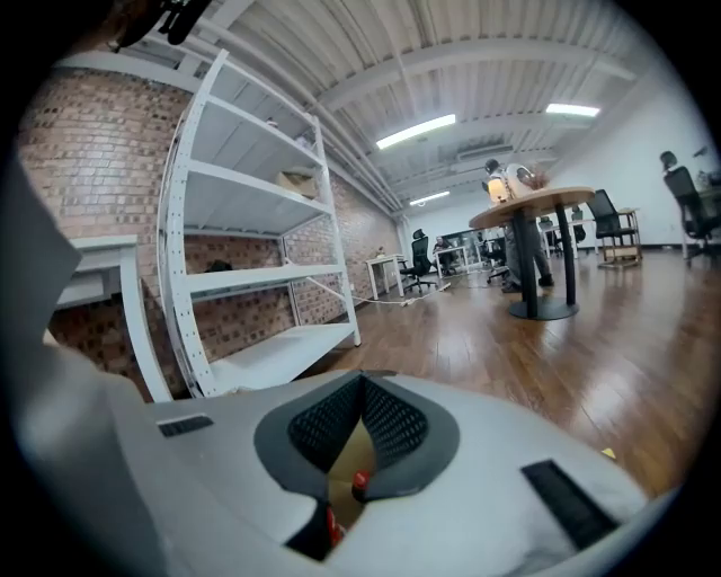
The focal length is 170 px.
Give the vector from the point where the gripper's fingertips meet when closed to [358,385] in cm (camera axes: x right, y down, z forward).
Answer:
(0.6, 1.2, -0.8)

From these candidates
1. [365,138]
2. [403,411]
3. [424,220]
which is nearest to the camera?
[403,411]

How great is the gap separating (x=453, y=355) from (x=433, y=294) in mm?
1792

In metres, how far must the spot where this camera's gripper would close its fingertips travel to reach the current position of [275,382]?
0.662

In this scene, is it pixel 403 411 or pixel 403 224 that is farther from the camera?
pixel 403 224

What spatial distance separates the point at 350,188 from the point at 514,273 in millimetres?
3092

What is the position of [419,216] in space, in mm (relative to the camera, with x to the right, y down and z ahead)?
(2014, -2299, 5443)

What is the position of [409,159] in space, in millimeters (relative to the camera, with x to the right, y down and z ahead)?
(1121, -2870, 3335)

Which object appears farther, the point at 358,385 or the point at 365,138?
the point at 365,138

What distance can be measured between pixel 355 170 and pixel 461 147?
249.8 centimetres

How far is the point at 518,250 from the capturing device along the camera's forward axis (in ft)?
3.693

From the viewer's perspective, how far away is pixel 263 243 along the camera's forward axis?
1.294 metres

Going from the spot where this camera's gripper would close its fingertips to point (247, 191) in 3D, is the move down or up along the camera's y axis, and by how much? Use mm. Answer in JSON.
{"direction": "up", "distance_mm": 472}

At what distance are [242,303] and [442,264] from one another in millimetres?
4917

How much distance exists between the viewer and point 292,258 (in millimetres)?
1582

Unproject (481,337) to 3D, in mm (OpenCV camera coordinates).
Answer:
(718, 318, 865)

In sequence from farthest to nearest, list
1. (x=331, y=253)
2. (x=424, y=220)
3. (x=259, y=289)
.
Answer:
(x=424, y=220), (x=331, y=253), (x=259, y=289)

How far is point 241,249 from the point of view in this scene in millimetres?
1118

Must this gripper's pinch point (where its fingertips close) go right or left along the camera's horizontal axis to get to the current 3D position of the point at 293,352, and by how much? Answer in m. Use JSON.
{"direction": "left", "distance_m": 0.352}

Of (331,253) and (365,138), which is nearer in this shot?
(331,253)

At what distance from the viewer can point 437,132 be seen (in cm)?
231.9

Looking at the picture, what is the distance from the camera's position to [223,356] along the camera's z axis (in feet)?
2.870

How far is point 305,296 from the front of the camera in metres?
1.639

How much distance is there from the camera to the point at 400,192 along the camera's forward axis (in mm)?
4416

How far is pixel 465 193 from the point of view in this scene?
14.948 feet

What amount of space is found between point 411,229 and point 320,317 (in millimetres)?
4988

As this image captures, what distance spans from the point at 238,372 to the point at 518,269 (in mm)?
2317
